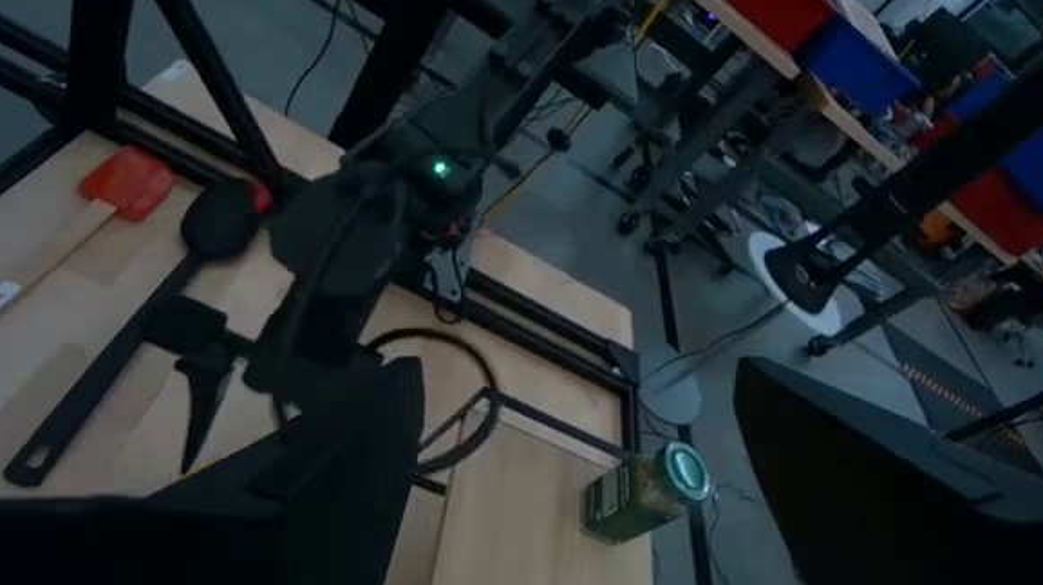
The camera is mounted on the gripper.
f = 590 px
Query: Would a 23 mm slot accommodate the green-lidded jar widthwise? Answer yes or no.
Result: no
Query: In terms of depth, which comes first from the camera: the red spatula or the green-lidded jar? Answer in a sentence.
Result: Of the red spatula and the green-lidded jar, nearest the camera position is the green-lidded jar.
